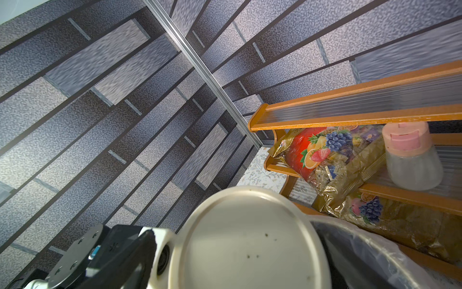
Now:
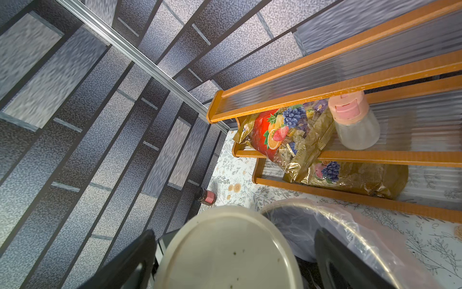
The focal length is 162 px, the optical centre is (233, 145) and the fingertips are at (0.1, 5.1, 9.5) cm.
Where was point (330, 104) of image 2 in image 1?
[384, 132]
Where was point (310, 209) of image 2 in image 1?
[346, 231]
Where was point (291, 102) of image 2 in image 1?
[340, 122]
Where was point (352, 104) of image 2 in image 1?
[412, 135]
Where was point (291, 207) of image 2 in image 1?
[324, 224]
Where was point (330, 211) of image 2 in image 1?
[372, 237]
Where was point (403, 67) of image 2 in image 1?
out of view
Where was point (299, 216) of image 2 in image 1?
[332, 236]
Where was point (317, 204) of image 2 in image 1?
[355, 227]
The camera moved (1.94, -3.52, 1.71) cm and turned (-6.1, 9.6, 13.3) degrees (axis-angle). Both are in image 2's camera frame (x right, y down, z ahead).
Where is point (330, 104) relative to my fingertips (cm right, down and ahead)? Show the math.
In image 1: (384, 132)
Lens distortion: small, but non-square pixels can throw off triangulation
Estimated depth ≈ 26.9 cm
Right of the camera ≈ 16.2 cm
Down from the camera ≈ -6.3 cm
From the fingertips = (right, down, depth) − fingertips = (16.2, -6.3, 26.9) − (0.1, 5.1, 9.5) = (16.1, -11.4, 17.4) cm
Would the fingertips close on that exact spot? no
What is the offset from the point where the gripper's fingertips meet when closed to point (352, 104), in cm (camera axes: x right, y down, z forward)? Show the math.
In image 1: (412, 135)
Lens distortion: small, but non-square pixels can throw off triangulation
Estimated depth ≈ 24.4 cm
Right of the camera ≈ 18.0 cm
Down from the camera ≈ -5.8 cm
From the fingertips = (right, down, depth) − fingertips = (18.0, -5.8, 24.4) − (0.1, 5.1, 9.5) = (17.9, -10.9, 14.9) cm
Would the fingertips close on that exact spot? no
